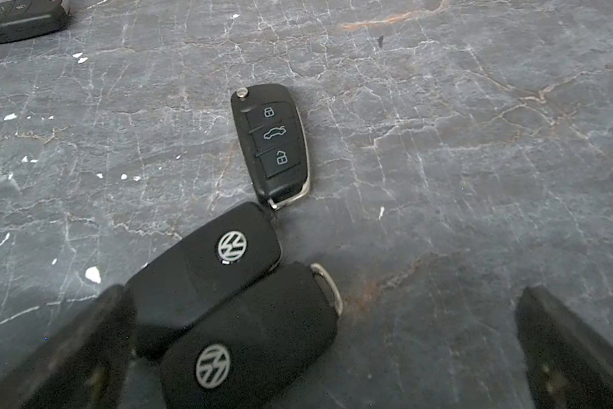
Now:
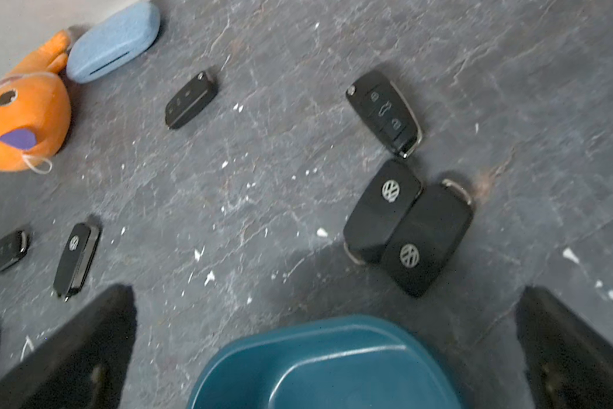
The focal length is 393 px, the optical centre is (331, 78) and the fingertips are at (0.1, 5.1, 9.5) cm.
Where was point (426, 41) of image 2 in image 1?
[355, 87]
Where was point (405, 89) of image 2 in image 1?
[309, 126]
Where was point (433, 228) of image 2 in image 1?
[270, 333]
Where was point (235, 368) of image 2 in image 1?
out of view
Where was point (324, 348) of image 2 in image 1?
out of view
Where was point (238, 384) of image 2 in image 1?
out of view
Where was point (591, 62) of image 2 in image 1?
[538, 191]
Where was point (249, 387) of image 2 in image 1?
out of view
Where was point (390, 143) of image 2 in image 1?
[261, 180]
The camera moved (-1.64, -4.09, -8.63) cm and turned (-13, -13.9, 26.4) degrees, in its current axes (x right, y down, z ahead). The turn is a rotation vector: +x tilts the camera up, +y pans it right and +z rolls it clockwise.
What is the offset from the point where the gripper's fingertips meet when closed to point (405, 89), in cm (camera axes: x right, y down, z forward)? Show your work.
In image 1: (309, 126)
Lens distortion: small
Corrected for the turn = (309, 126) rotated by (13, 13.9, -26.4) degrees = (406, 22)
Disparity in y = 22 - 89 = -67 px
Pixels from centre = 22 - 78 = -56 px
Depth = (focal length * move down - pixels from centre * move ahead) / disparity = (393 * (-4.09) - (-56) * (-8.63)) / (-67) = (-1607.37 - 483.28) / (-67) = -2090.65 / (-67) = 31.2 cm
Right of the camera = (x - centre x) * depth / focal length = (405 - 331) * 31.2 / 393 = 5.9 cm
Down from the camera = (y - centre y) * depth / focal length = (89 - 78) * 31.2 / 393 = 0.9 cm
Offset = (right, down, depth) - fingertips = (5.9, 0.9, 31.2) - (0.1, 5.1, 9.5) = (5.8, -4.2, 21.7) cm
Is that point where the fingertips would close? no
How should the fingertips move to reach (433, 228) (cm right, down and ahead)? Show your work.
In image 1: (270, 333)
Lens distortion: small, but non-square pixels can throw off triangulation
Depth: about 24.9 cm
Right of the camera: about 6.5 cm
Down from the camera: about 8.9 cm
Offset = (right, down, depth) - fingertips = (6.5, 8.9, 24.9) - (0.1, 5.1, 9.5) = (6.4, 3.8, 15.4) cm
Is that point where the fingertips would close? no
